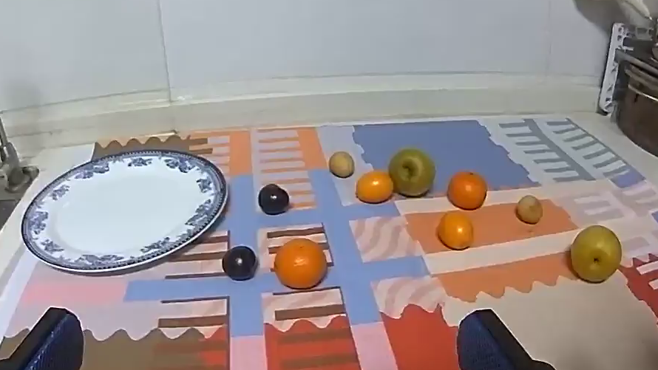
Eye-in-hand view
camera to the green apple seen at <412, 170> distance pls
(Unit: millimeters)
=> Close to 432mm.
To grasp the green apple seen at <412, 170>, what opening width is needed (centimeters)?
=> Maybe 4.7cm.
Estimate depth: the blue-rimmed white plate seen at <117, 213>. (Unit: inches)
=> I'd say 17.6in.
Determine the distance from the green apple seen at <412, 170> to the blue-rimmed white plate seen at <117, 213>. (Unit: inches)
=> It comes to 11.8in.
